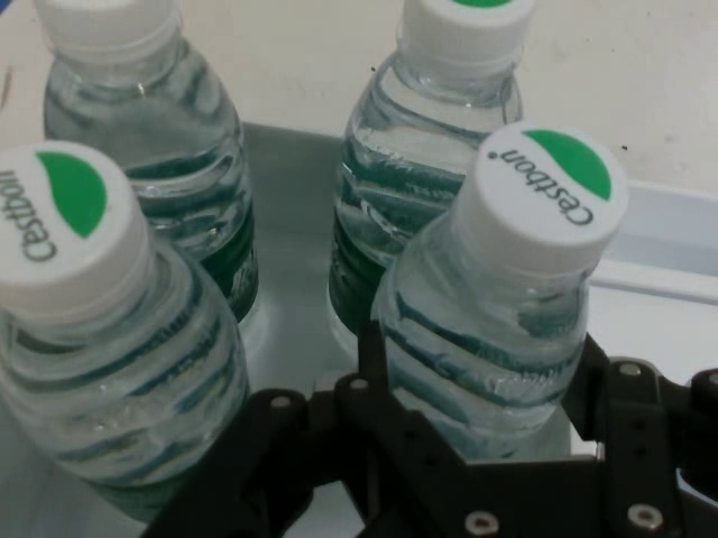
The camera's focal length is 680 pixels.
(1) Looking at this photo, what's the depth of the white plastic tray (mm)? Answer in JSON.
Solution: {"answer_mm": 257}
